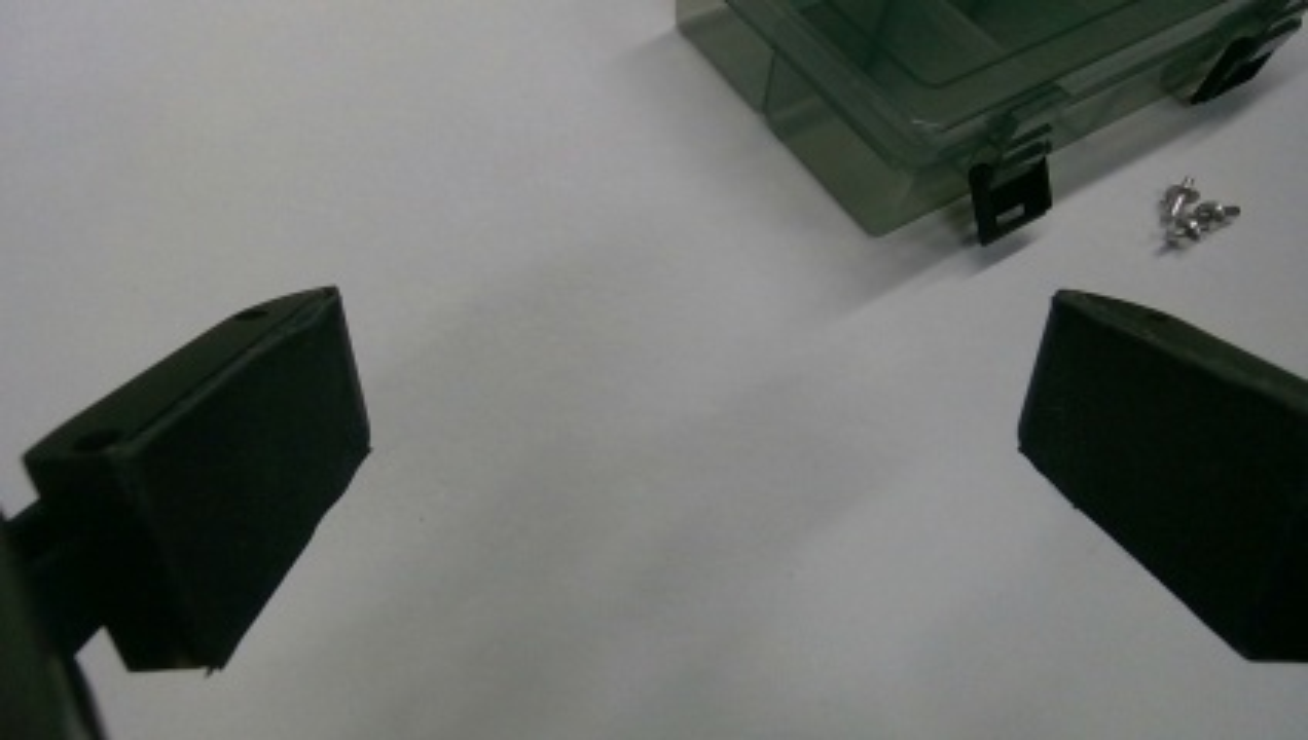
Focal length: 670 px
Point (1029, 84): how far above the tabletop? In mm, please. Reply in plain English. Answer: Point (1029, 84) is 46 mm above the tabletop.
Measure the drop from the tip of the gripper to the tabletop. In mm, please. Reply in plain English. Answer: The fingertips are 75 mm off the tabletop.
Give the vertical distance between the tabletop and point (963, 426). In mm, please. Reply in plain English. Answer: Relative to the tabletop, the height of point (963, 426) is 0 mm.
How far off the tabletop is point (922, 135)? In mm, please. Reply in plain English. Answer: Measured up from the tabletop, point (922, 135) is at 44 mm.
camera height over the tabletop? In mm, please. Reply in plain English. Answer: The lens's height over the tabletop is 168 mm.
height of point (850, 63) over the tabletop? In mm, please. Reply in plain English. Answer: Measured up from the tabletop, point (850, 63) is at 44 mm.
